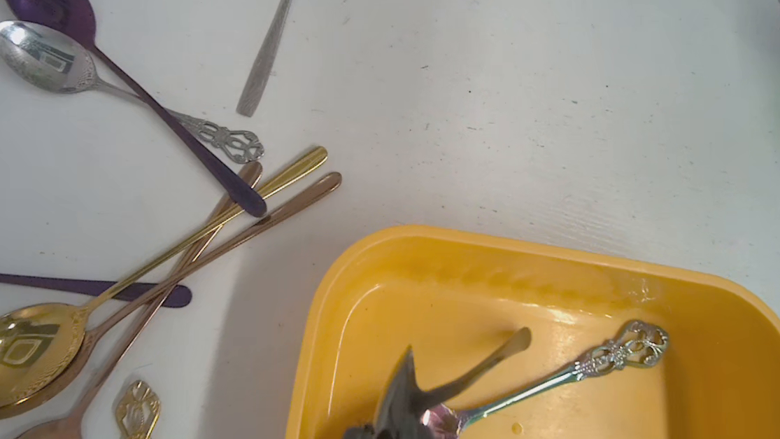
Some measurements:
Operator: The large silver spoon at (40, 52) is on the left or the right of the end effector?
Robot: left
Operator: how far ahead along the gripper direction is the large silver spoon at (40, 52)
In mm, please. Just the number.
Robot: 218
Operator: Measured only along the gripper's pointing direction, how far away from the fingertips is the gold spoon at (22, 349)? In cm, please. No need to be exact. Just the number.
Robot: 10
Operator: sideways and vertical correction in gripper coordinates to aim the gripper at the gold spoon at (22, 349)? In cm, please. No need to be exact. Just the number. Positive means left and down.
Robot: (16, 9)
